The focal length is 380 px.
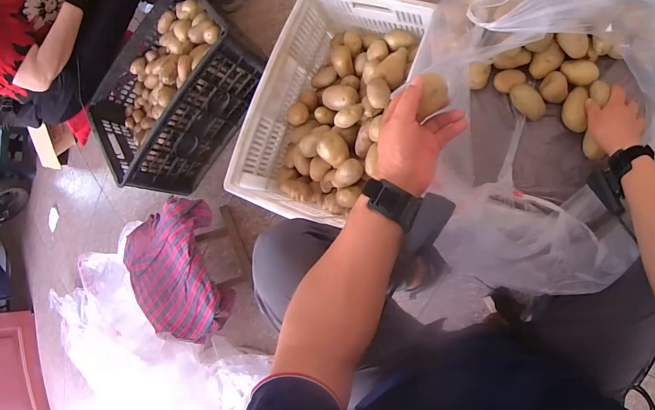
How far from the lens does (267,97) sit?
2.513 ft

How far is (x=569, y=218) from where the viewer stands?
489 millimetres

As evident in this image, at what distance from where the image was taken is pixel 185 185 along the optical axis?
3.570ft

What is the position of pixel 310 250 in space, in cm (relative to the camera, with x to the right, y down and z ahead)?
(-2.3, 5.6, 47.2)

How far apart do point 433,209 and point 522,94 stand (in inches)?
11.18

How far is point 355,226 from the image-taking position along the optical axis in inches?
16.28

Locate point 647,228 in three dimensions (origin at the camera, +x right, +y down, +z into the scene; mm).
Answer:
(352, 38, 311)

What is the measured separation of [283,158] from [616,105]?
28.31 inches

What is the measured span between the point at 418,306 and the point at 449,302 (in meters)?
0.08

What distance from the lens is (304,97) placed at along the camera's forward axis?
880mm

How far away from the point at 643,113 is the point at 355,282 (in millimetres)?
526

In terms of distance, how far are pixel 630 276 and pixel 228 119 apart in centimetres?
101.2

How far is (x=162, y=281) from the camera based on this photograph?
0.87 m

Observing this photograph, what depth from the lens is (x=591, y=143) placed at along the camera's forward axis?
1.537ft

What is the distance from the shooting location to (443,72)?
545 millimetres

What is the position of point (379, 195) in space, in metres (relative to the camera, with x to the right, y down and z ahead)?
(0.057, -0.010, 0.407)

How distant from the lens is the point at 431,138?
0.46 m

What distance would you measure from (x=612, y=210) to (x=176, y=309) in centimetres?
92.3
